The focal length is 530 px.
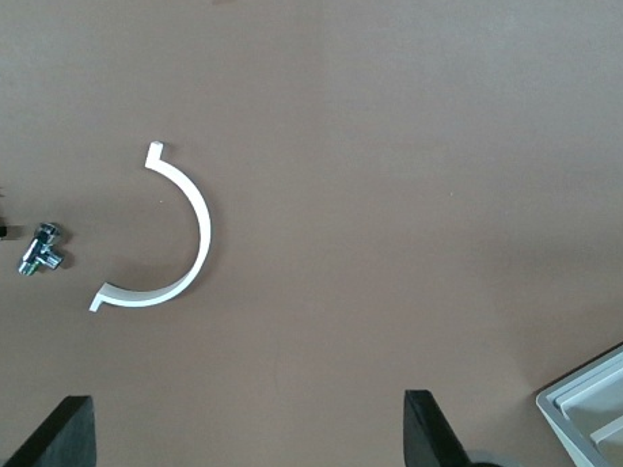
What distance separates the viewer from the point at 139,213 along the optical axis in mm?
551

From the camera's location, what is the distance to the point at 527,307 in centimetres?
59.7

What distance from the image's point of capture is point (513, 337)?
23.83 inches

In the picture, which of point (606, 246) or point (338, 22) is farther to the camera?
point (606, 246)

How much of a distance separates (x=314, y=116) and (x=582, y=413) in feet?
1.42

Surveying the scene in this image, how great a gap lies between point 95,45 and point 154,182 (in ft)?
0.49

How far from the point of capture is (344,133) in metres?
0.54

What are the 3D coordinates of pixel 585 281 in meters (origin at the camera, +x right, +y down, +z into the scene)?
(0.299, 0.052, 0.592)

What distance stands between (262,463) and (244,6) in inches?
20.19

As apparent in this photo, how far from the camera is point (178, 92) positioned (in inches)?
20.54

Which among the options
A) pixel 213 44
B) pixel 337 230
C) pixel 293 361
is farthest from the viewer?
pixel 293 361

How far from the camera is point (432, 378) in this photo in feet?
2.01

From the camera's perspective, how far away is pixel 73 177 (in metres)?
0.54

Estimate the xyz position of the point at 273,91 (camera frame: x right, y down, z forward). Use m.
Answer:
(-0.039, -0.144, 0.526)

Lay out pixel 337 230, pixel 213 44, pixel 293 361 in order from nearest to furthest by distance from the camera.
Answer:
1. pixel 213 44
2. pixel 337 230
3. pixel 293 361

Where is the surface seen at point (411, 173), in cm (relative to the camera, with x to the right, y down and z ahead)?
(10.4, -6.4, 55.4)

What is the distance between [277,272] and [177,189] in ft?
0.46

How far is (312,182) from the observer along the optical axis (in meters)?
0.55

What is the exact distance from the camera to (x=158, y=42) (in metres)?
0.51

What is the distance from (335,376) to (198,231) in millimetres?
227

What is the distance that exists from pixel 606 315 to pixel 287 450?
1.288ft

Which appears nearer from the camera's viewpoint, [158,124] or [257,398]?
[158,124]

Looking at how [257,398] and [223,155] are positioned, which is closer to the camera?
[223,155]
